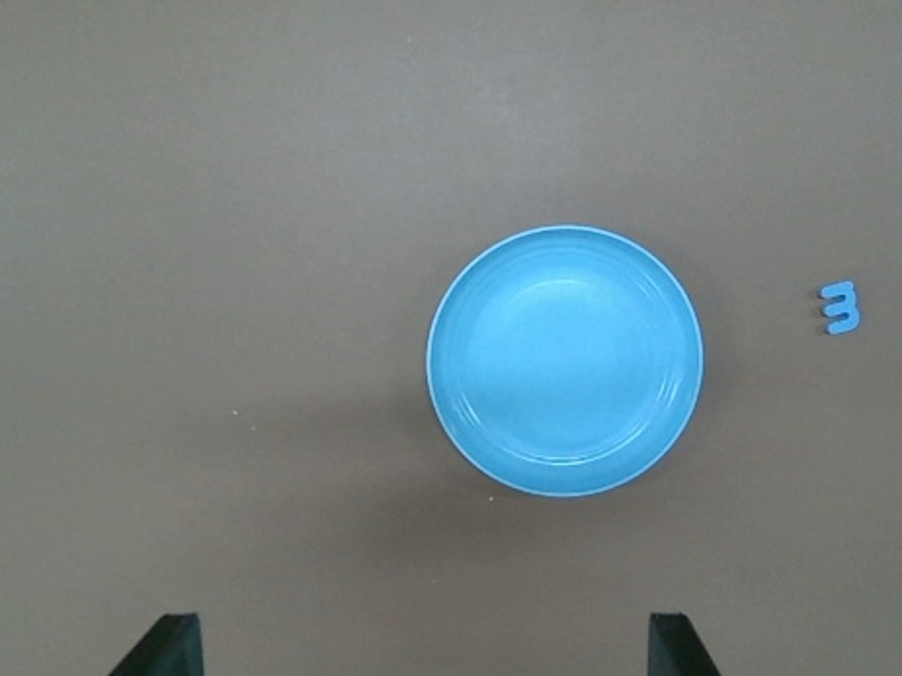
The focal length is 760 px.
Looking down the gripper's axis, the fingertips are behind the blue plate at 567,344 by 15.7 inches.
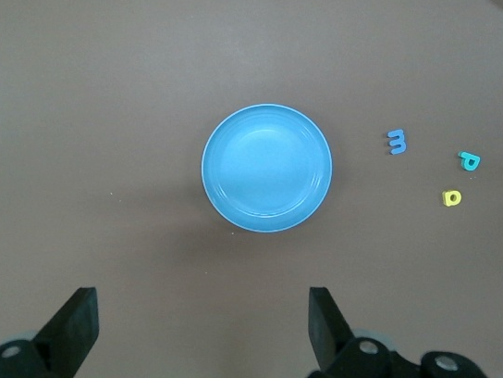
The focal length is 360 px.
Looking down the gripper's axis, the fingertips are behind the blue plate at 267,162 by 15.7 inches.
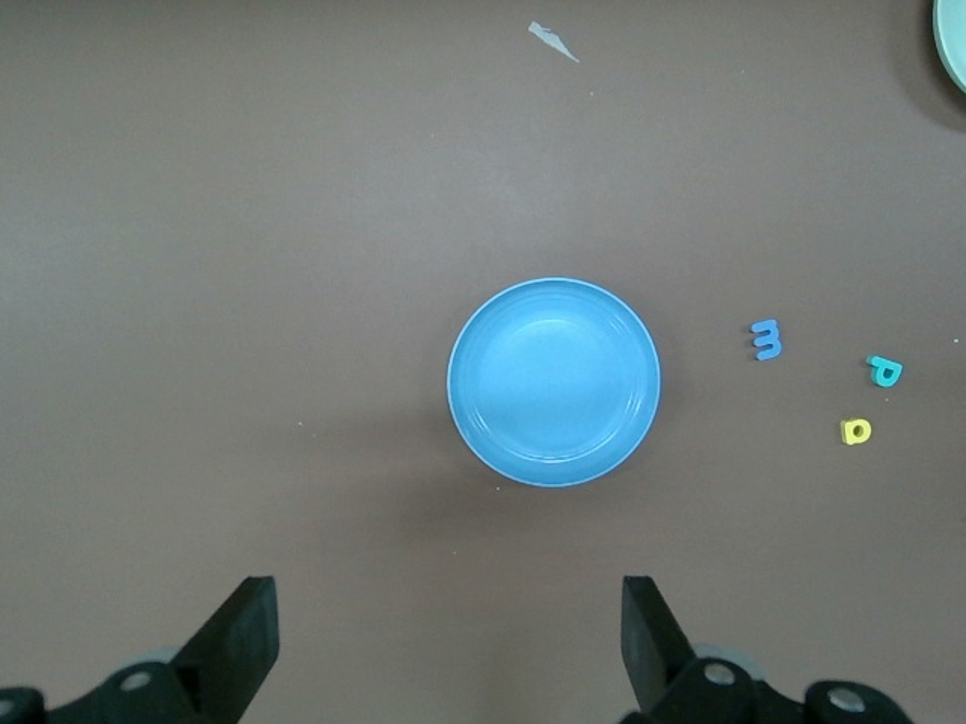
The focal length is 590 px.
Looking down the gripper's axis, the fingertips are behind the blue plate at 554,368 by 15.7 inches.
